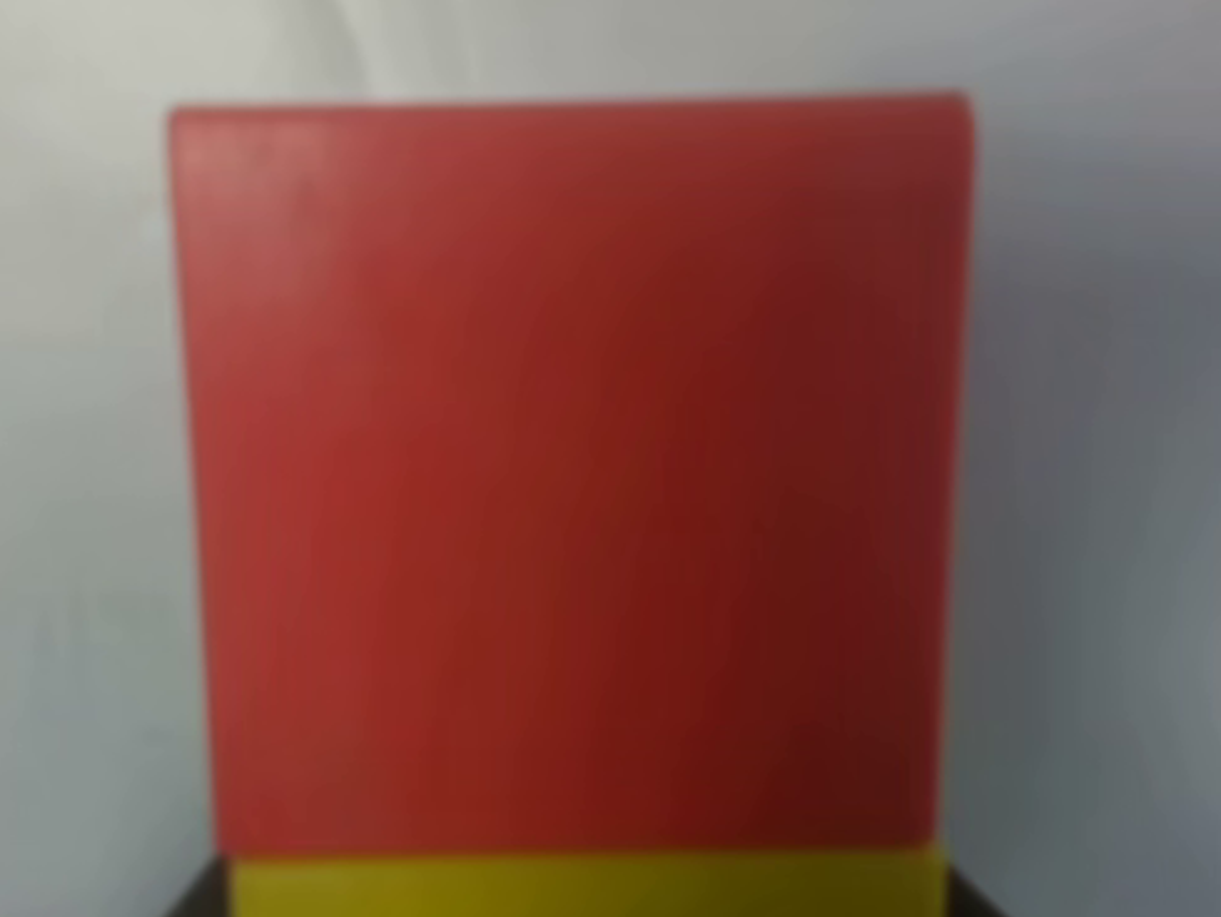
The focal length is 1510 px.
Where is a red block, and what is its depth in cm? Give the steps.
Pixel: (576, 389)
Endpoints: (571, 106), (584, 849)
Apparent span = √((584 - 571)² + (849 - 106)²) = 743 px
Real span ≈ 4.1 cm
Distance = focal length × real span / apparent span = 1510 × 4.1 / 743 = 8.3 cm
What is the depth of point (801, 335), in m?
0.078
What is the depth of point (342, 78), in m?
0.105
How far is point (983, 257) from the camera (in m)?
0.111
